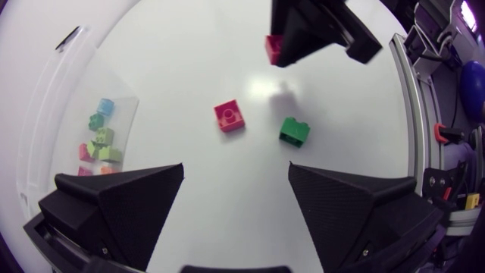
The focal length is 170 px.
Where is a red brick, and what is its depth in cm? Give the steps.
Position in the image: (229, 117)
Opposite edges: (216, 121), (240, 112)
Size in pixels = √((240 - 216)² + (121 - 112)²) = 26 px
Actual size ≈ 3.3 cm
Distance = focal length · actual size / size in pixels = 170 · 3.3 / 26 = 21.6 cm
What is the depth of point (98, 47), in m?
0.45
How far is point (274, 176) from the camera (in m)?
0.20
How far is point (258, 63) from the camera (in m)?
0.26
